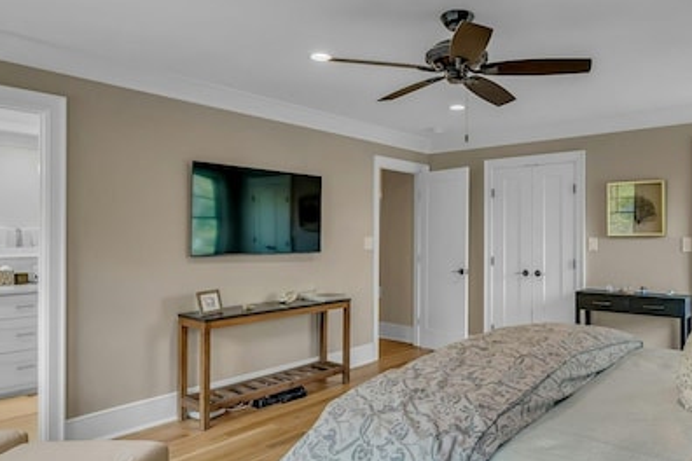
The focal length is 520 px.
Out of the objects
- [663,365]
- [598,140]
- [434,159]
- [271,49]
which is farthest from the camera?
[434,159]

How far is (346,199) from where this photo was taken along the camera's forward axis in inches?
202

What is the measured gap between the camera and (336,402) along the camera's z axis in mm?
1764

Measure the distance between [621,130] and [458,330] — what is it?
8.63 ft

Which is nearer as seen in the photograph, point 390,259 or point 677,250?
point 677,250

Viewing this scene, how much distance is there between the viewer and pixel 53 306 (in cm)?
338

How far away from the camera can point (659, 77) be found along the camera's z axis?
3365 mm

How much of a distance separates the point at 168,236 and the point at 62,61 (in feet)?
4.12

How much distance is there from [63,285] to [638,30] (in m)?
3.61

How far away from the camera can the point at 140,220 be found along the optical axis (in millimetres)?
3791

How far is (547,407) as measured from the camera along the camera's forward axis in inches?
70.8

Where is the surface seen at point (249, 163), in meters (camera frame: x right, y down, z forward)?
(-0.75, -0.55, 4.38)

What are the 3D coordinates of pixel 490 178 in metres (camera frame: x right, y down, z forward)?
(1.54, -0.55, 5.40)

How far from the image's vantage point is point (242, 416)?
388 cm

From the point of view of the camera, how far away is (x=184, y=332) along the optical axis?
154 inches

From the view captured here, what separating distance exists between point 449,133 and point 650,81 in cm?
240

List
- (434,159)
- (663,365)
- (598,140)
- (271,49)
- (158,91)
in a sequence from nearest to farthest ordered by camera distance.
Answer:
(663,365)
(271,49)
(158,91)
(598,140)
(434,159)

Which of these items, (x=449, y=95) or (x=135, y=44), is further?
(x=449, y=95)

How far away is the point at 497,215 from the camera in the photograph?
5.35 m

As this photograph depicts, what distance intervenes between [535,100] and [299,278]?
2520 mm

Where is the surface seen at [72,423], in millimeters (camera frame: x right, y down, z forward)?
(-1644, 1183, 3504)

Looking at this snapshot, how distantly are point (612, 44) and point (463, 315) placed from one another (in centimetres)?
339

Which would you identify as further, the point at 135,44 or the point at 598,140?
the point at 598,140
